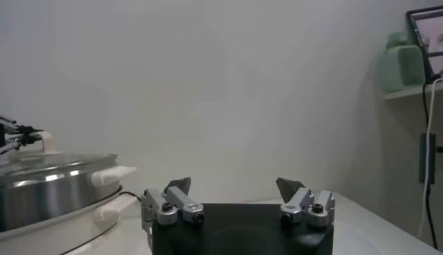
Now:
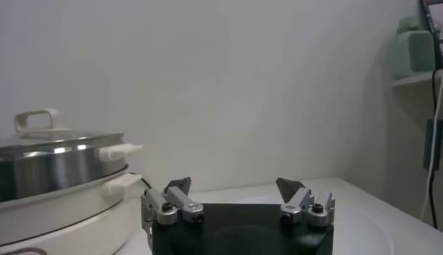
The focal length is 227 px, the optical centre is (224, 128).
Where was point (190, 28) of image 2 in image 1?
[184, 46]
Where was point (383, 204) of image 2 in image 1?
[380, 220]
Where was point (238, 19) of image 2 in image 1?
[231, 37]
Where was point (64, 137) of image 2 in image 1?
[56, 161]
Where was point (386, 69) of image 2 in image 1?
[378, 83]
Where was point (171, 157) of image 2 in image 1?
[167, 175]
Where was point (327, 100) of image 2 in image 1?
[322, 115]
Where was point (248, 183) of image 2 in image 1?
[245, 200]
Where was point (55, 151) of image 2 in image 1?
[47, 179]
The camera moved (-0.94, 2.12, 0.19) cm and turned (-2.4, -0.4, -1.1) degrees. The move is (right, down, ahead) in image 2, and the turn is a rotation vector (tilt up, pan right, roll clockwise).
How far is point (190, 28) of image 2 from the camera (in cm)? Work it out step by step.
Same point in image 1: (184, 46)
Lens distortion: small
With the camera's turn undone = (184, 46) rotated by (2.4, 0.4, 1.1) degrees = (187, 34)
Shift in y = 34 - 28 = 6 px, too small to triangulate
Estimated depth: about 72.0 cm
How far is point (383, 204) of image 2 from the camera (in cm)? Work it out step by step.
Same point in image 1: (380, 220)
Lens distortion: small
With the camera's turn undone = (380, 220) rotated by (2.4, 0.4, 1.1) degrees = (378, 212)
Shift in y = 212 - 204 = 8 px, too small to triangulate
Estimated depth: about 50.6 cm
